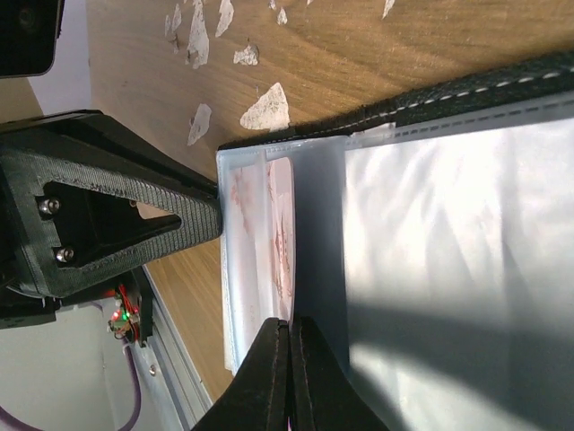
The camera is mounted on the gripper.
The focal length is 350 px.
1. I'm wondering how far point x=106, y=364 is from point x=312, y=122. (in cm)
85.0 cm
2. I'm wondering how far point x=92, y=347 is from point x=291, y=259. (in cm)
91.5 cm
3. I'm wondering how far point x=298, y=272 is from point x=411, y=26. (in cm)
6.6 cm
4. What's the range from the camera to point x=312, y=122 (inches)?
4.1 in
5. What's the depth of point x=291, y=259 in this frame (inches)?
3.6 in
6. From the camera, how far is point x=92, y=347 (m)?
0.822 m
